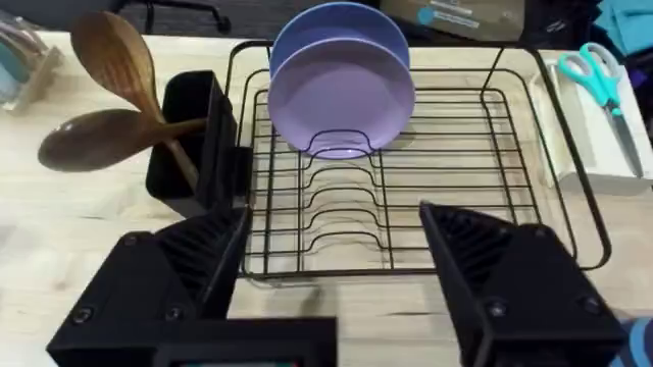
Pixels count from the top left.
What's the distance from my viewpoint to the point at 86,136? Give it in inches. 10.2 inches
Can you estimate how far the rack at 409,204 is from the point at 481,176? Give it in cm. 10.9 centimetres
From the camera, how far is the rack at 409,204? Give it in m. 0.483 metres
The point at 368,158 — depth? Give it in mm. 513 millimetres
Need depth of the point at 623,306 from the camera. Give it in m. 0.429 metres
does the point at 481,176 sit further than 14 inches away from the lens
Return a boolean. true
